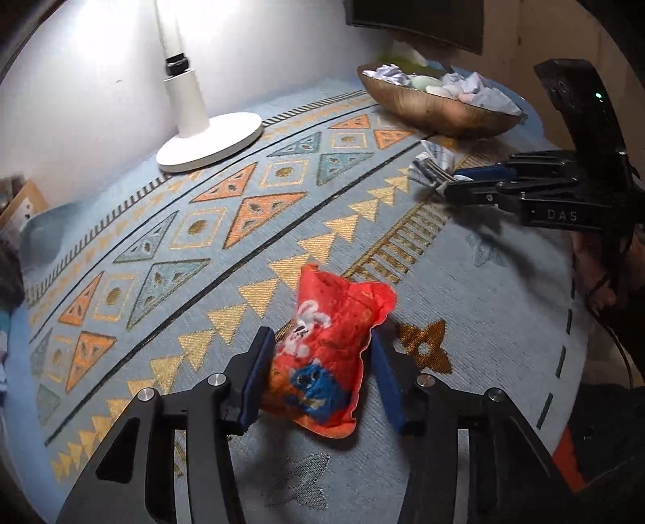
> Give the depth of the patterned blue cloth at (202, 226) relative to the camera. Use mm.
The patterned blue cloth at (202, 226) sits about 190 millimetres away.
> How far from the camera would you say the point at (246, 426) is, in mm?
It's roughly 64 millimetres from the lens.
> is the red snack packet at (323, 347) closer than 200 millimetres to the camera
yes
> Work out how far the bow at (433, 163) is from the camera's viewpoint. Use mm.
It's about 179 millimetres away.
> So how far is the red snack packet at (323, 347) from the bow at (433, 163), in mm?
Roughly 172 millimetres in a straight line.
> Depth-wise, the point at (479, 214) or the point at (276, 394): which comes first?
The point at (276, 394) is in front.
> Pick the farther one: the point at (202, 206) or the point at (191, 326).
the point at (202, 206)
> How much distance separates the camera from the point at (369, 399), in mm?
It's roughly 111 millimetres from the lens.
